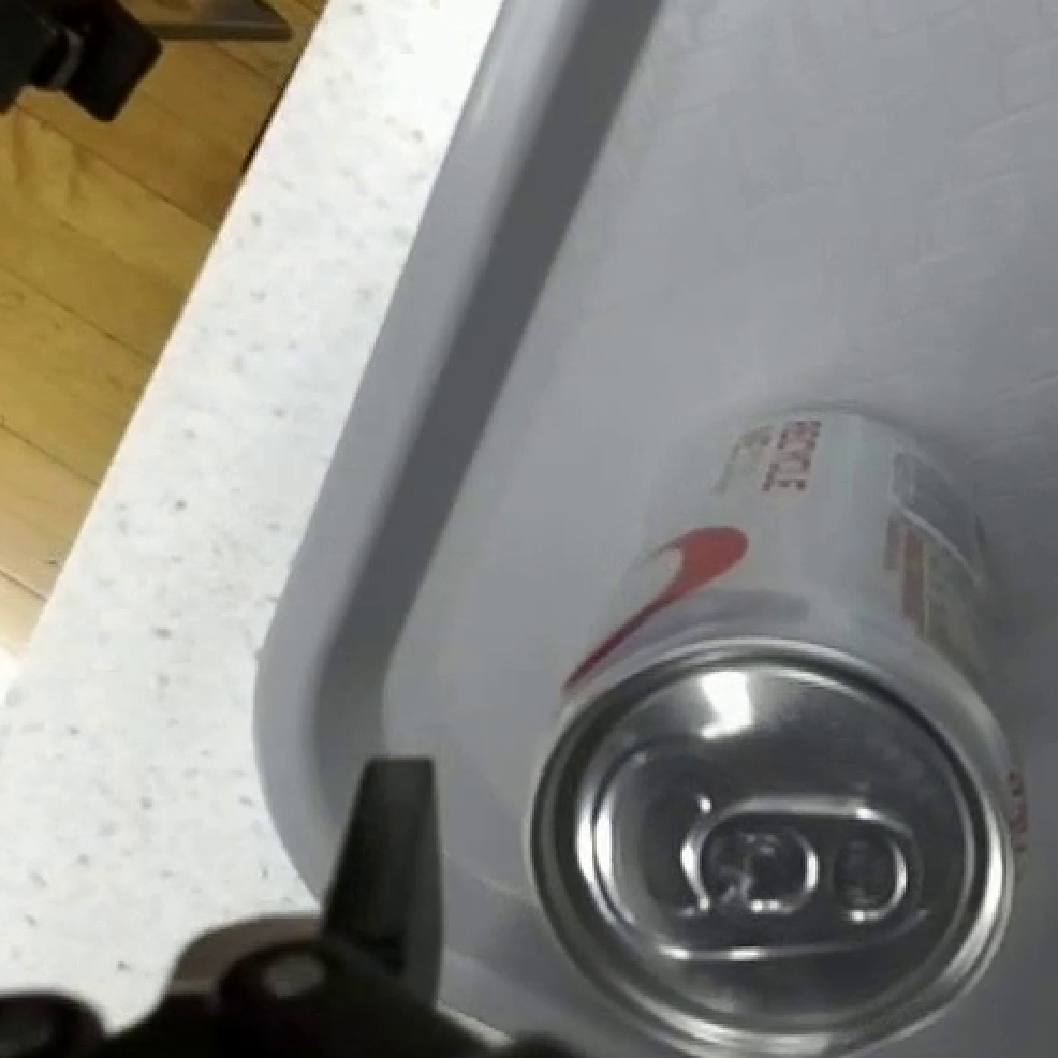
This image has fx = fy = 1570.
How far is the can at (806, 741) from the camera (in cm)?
17.3
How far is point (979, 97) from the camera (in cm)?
23.9
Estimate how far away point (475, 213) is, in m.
0.244
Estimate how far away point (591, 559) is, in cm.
27.8
